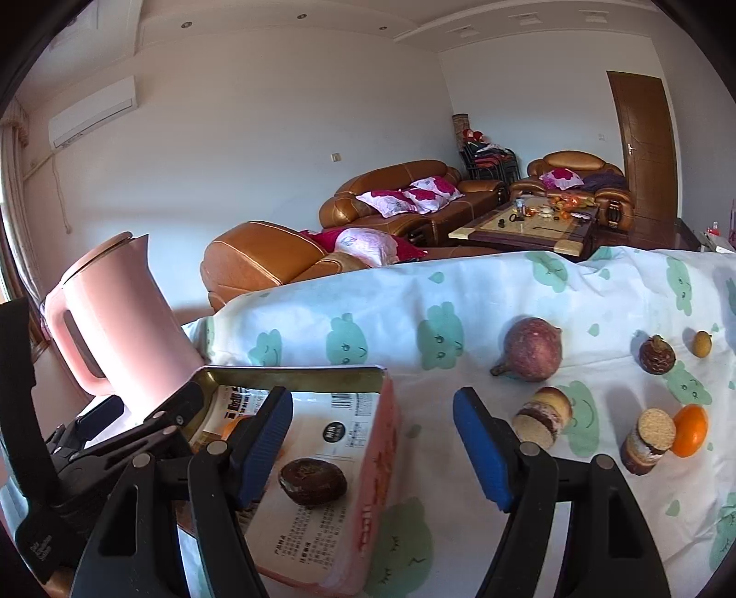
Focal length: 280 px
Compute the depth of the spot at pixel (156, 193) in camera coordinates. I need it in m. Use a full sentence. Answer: The z-distance from the camera to the spot at pixel (156, 193) is 1.515m.
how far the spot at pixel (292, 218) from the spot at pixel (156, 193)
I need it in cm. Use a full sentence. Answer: The real-world distance between the spot at pixel (292, 218) and the spot at pixel (156, 193) is approximately 125.4cm.
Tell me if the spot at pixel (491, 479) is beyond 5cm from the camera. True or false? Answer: True.
